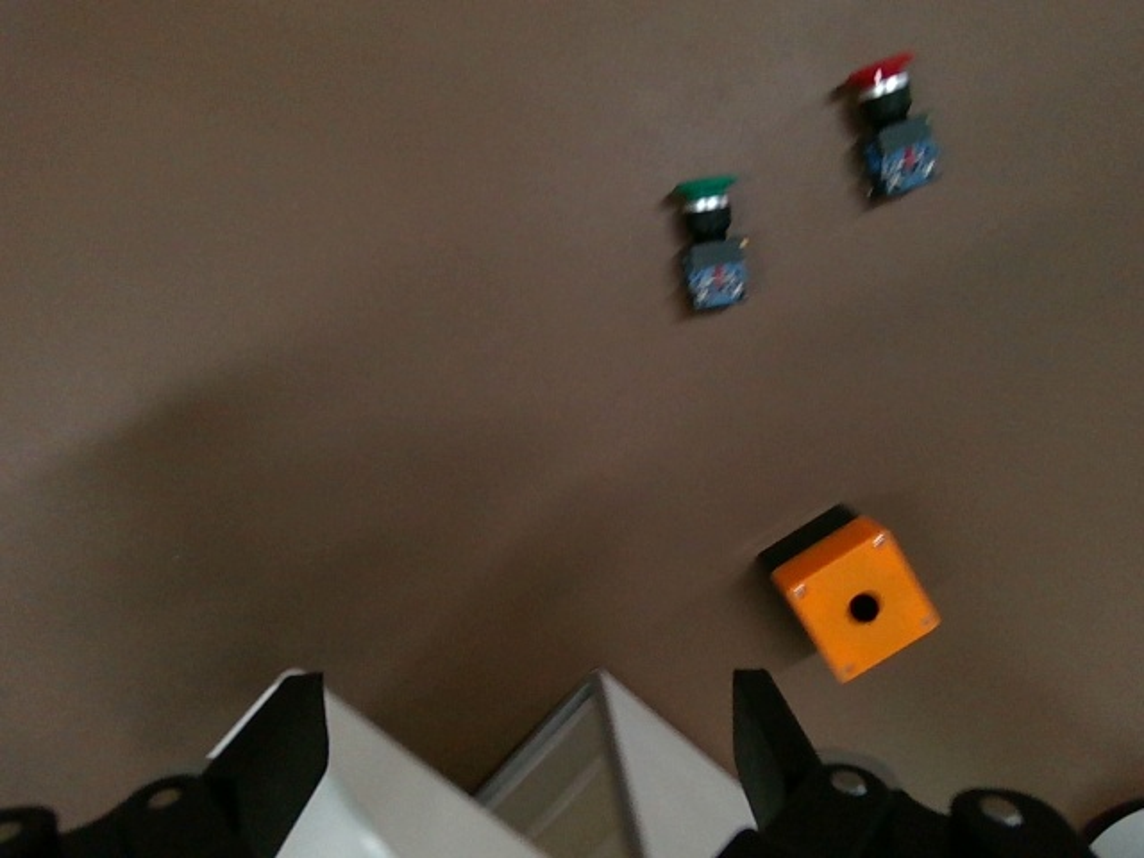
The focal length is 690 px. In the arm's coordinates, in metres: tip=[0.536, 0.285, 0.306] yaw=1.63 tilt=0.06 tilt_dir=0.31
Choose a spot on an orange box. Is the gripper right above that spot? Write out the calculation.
Orange box: pixel (853, 596)
Going straight down, the gripper lands at: (548, 440)
Error right in the image ~ 0.193 m
Error up in the image ~ -0.095 m
Image right, in the arm's axes = (cos(yaw), sin(yaw)) = (cos(1.63), sin(1.63)) = (-0.059, 0.998)
Image up, in the arm's axes = (-sin(yaw), cos(yaw)) = (-0.998, -0.059)
Move = error right * image right + error up * image up = 0.193 * (-0.059, 0.998) + (-0.095) * (-0.998, -0.059) = (0.083, 0.198) m
Target = tip + move = (0.536, 0.285) + (0.083, 0.198) = (0.619, 0.483) m
Distance to move = sqrt(0.083**2 + 0.198**2) = 0.215 m
Lined up (within 0.02 m)? 0.215 >= 0.02, so no
